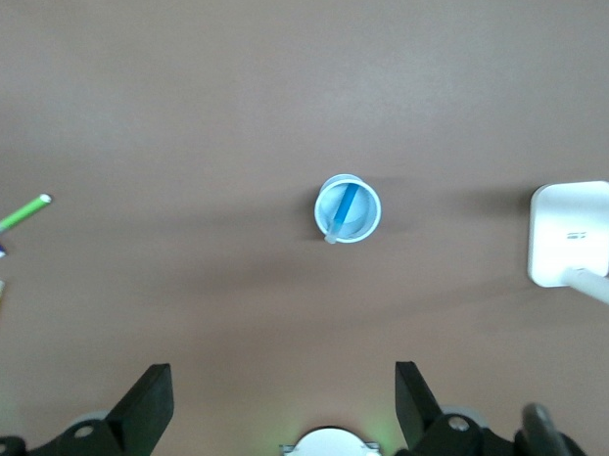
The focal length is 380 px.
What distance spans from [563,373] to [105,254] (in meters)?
0.834

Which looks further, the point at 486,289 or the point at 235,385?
the point at 235,385

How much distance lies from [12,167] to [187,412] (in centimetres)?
53.6

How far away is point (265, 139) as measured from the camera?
23.75 inches

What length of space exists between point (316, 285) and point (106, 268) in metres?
0.373

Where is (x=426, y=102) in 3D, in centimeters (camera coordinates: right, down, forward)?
(18.6, -19.2, 57.6)

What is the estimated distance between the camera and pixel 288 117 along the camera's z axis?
0.594 metres

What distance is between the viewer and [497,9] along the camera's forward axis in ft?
1.777

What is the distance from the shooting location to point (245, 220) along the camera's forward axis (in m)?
0.634

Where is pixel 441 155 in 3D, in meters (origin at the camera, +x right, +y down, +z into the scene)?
(0.214, -0.114, 0.591)

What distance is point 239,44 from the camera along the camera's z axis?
57.6 centimetres

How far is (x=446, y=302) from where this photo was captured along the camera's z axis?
2.108 ft

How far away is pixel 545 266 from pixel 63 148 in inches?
32.03

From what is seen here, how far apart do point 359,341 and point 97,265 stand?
0.483m

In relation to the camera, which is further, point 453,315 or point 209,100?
point 453,315

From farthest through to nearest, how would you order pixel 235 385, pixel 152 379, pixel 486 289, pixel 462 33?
pixel 235 385, pixel 486 289, pixel 462 33, pixel 152 379

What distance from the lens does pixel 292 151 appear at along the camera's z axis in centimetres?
60.5

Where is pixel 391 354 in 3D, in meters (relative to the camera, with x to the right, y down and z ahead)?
(0.154, 0.226, 0.670)

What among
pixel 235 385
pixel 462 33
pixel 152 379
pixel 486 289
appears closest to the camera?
pixel 152 379

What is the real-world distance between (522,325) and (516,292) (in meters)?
0.064

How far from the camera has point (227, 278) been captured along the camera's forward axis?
0.659 meters

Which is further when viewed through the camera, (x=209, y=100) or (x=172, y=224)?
(x=172, y=224)

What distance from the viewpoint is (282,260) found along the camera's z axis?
2.117 ft
